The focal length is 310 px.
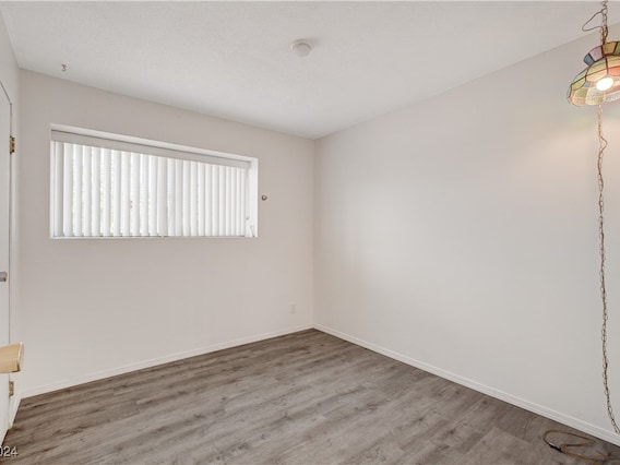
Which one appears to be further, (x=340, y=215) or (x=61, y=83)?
(x=340, y=215)

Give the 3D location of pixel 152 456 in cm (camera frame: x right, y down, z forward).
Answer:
(-94, 133, 183)

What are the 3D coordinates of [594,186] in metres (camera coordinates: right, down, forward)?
(1.90, -0.31, 2.11)

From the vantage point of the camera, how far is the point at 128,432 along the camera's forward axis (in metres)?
2.05

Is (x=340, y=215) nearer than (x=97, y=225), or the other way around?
(x=97, y=225)

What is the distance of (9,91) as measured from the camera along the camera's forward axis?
205cm

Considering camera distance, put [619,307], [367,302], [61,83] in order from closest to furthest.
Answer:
[619,307] < [61,83] < [367,302]

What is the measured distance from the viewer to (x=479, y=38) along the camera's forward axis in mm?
2159

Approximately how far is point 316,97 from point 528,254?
2278 mm

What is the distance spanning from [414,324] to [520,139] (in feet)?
6.22

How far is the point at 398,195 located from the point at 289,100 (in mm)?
1486

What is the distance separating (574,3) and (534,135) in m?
0.81

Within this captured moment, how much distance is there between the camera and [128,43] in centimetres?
214

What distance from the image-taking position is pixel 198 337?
11.1ft

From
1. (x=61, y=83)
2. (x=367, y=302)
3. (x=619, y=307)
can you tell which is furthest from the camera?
(x=367, y=302)

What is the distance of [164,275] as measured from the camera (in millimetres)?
3153

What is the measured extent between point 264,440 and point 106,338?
1814 mm

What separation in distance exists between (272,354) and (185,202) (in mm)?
1927

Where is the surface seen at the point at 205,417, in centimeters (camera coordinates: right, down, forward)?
(-76, 134, 223)

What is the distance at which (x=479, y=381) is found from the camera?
2655 millimetres

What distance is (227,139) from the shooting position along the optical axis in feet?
11.8

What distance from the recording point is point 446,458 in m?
1.87

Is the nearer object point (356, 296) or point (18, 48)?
point (18, 48)
